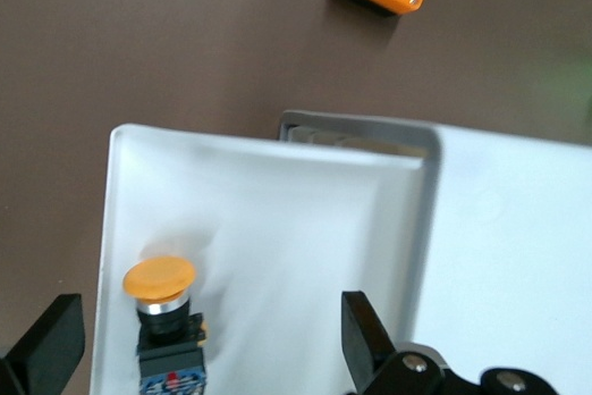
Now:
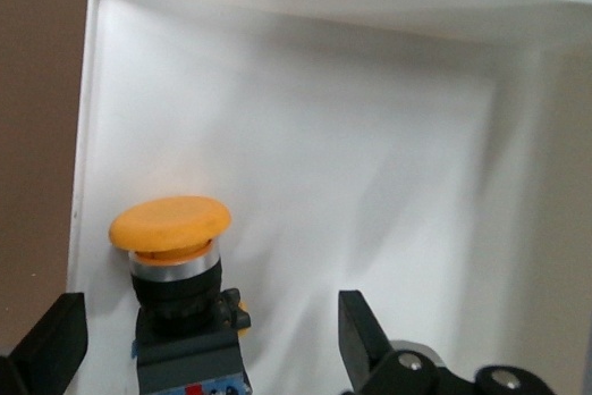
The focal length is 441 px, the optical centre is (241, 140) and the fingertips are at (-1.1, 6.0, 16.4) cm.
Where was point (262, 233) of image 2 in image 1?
[220, 278]
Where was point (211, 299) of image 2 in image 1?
[183, 323]
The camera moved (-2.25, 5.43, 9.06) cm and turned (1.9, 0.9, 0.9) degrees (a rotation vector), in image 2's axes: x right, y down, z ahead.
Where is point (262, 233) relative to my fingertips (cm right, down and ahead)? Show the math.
Match in image 1: (220, 278)
Lens distortion: small
Corrected for the turn = (220, 278) rotated by (-1.9, -0.9, -0.9) degrees = (215, 295)
Disparity in y = 295 - 233 = 62 px
Pixels from centre = 295 - 140 = 155 px
Depth = (focal length × move down - pixels from centre × move ahead) / disparity = (441 × 5.43 - 155 × 9.06) / 62 = (2394.63 - 1404.3) / 62 = 990.33 / 62 = 16.0 cm
Right of the camera = (x - centre x) × depth / focal length = (262 - 241) × 16.0 / 441 = 0.8 cm
Down from the camera = (y - centre y) × depth / focal length = (233 - 140) × 16.0 / 441 = 3.4 cm
From the fingertips = (right, down, depth) - fingertips = (0.8, 3.4, 16.0) - (-1.1, 6.0, 16.4) = (1.9, -2.6, -0.4) cm
Between the fingers? no
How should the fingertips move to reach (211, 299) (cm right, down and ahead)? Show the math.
Match in image 1: (183, 323)
Lens distortion: small
Corrected for the turn = (183, 323) rotated by (-1.9, -0.9, -0.9) degrees = (178, 342)
Disparity in y = 342 - 299 = 43 px
Pixels from centre = 342 - 140 = 202 px
Depth = (focal length × move down - pixels from centre × move ahead) / disparity = (441 × 5.43 - 202 × 9.06) / 43 = (2394.63 - 1830.12) / 43 = 564.51 / 43 = 13.1 cm
Right of the camera = (x - centre x) × depth / focal length = (211 - 241) × 13.1 / 441 = -0.9 cm
Down from the camera = (y - centre y) × depth / focal length = (299 - 140) × 13.1 / 441 = 4.7 cm
From the fingertips = (right, down, depth) - fingertips = (-0.9, 4.7, 13.1) - (-1.1, 6.0, 16.4) = (0.2, -1.3, -3.3) cm
Between the fingers? maybe
